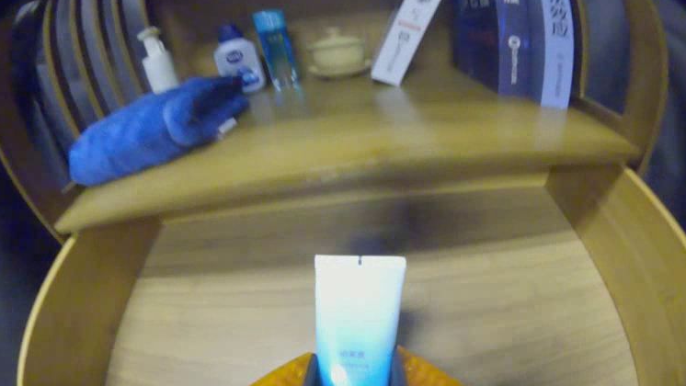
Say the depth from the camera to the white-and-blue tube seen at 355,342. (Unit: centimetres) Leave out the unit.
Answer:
11.4
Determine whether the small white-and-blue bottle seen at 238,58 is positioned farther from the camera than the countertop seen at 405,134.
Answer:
Yes.
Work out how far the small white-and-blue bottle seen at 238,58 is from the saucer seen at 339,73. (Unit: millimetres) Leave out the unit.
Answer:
150
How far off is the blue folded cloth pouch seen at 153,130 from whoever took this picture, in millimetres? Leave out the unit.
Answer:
210
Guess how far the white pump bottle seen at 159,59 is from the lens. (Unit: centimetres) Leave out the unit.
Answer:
32.8
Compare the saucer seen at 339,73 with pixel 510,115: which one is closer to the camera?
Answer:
pixel 510,115
